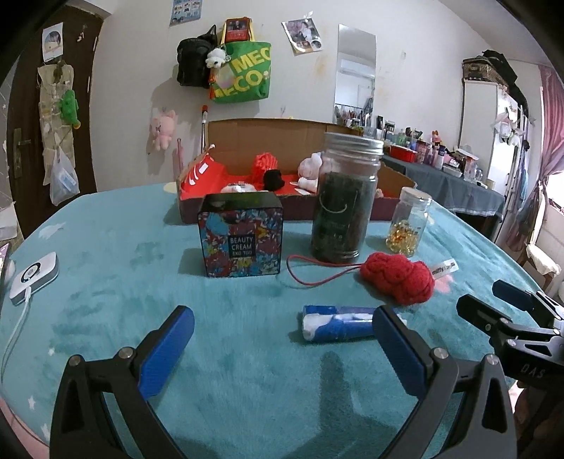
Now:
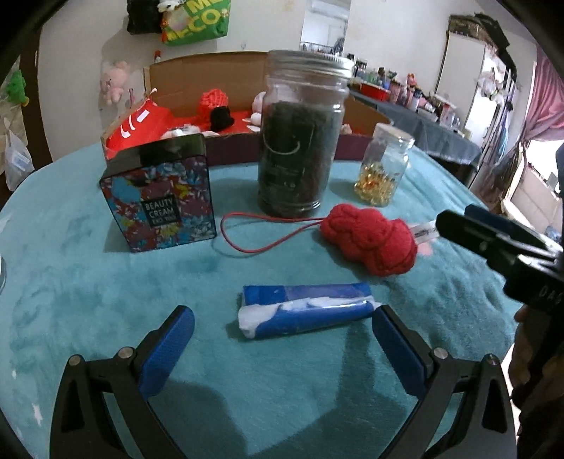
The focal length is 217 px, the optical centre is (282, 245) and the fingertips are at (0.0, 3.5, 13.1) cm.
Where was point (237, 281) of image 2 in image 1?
[297, 304]
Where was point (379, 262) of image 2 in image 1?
[404, 292]
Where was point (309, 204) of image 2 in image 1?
[351, 253]
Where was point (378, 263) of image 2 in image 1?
[404, 293]
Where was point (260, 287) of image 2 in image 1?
[317, 306]
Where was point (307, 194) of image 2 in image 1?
[350, 244]
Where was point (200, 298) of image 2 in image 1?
[268, 313]
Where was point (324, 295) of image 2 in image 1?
[365, 312]
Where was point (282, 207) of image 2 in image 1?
[331, 254]
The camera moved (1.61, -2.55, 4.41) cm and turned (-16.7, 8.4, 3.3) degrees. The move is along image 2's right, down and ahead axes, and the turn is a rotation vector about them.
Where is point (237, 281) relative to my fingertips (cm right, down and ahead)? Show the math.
In image 1: (297, 304)
Lens distortion: small
With the camera's turn undone = (297, 304) rotated by (16.7, -8.4, -3.3) degrees = (266, 239)
Shift in y = 239 − 281 = -42 px
Pixels from centre = 239 − 245 = -6 px
Depth = (focal length × move down − pixels from centre × move ahead) ÷ shift = (217 × (-2.55) − (-6) × 4.41) ÷ (-42) = (-553.35 − (-26.46)) ÷ (-42) = -526.89 ÷ (-42) = 12.5 cm
Right of the camera ≈ -2.7 cm
Down from the camera ≈ 2.2 cm
Offset = (right, down, depth) − fingertips = (-2.7, 2.2, 12.5) − (0.0, 3.5, 13.1) = (-2.7, -1.3, -0.6) cm
Would closing now pinch that exact spot? maybe
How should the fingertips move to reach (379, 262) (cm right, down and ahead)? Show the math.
In image 1: (404, 292)
Lens distortion: too large to triangulate
Depth by eye ≈ 13.1 cm
Right of the camera ≈ 6.3 cm
Down from the camera ≈ 1.1 cm
Offset = (right, down, depth) − fingertips = (6.3, 1.1, 13.1) − (0.0, 3.5, 13.1) = (6.3, -2.4, 0.0) cm
Would closing now pinch that exact spot? no
